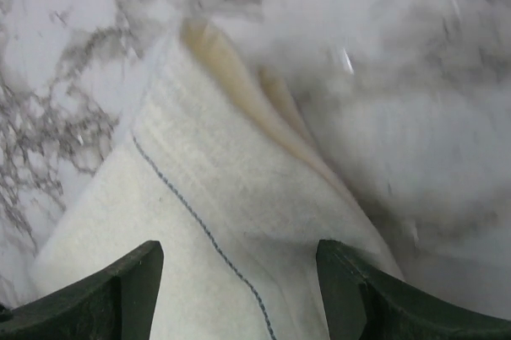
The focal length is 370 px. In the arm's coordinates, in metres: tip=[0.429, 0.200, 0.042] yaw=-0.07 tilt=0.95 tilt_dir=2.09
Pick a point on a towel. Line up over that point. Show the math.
Towel: at (216, 184)
Spot straight below the gripper: (266, 238)
Offset right in the image ≈ -0.026 m
Offset up in the image ≈ 0.023 m
Image right, in the arm's axes = (cos(yaw), sin(yaw)) = (cos(-0.07), sin(-0.07)) = (0.998, -0.070)
Image up, in the arm's axes = (-sin(yaw), cos(yaw)) = (0.070, 0.998)
Move = offset right · image right + offset up · image up = -0.026 · (0.998, -0.070) + 0.023 · (0.070, 0.998) = (-0.024, 0.025) m
Target = tip + move = (0.429, 0.200) + (-0.024, 0.025) = (0.405, 0.225) m
Distance to move = √((-0.024)² + 0.025²) = 0.035 m
Lined up to begin with (within 0.02 m)? 0.035 ≥ 0.02, so no
